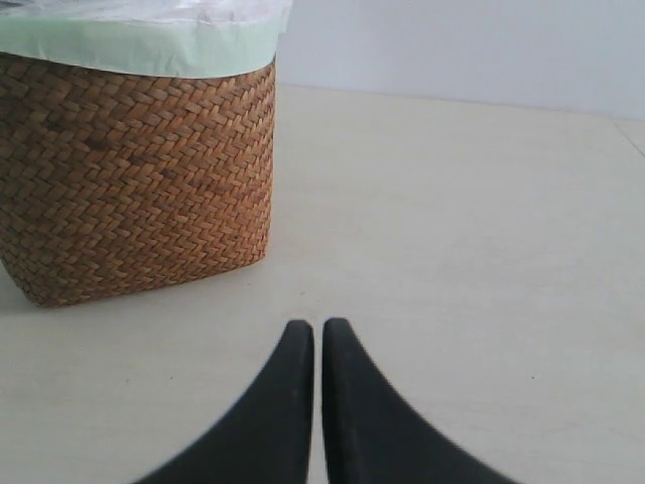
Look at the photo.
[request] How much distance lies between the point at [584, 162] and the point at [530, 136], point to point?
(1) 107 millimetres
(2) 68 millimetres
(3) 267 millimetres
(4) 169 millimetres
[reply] (2)
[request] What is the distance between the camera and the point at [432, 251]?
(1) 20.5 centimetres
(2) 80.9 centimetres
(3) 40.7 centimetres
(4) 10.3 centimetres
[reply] (3)
